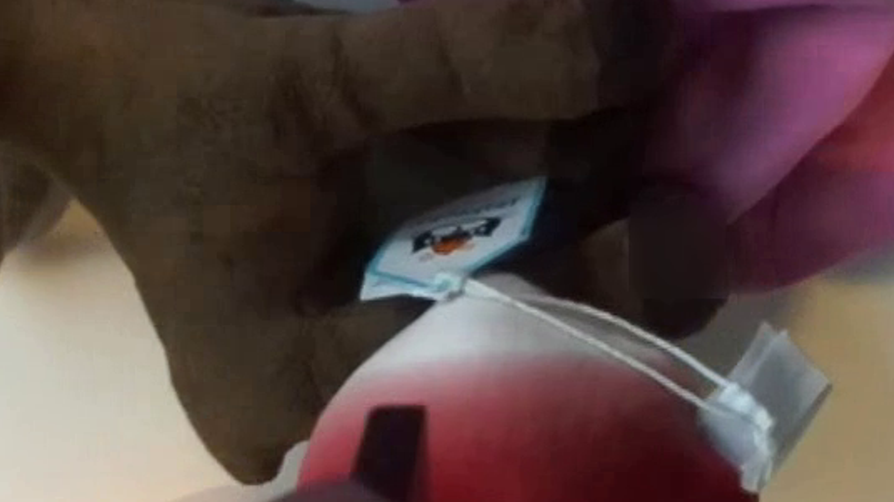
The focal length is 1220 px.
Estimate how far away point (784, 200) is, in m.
0.292
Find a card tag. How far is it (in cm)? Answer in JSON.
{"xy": [461, 235], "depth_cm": 25.2}
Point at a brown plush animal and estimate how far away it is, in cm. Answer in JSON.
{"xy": [15, 65], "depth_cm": 23.7}
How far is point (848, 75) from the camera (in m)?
0.264
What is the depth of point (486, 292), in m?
0.229
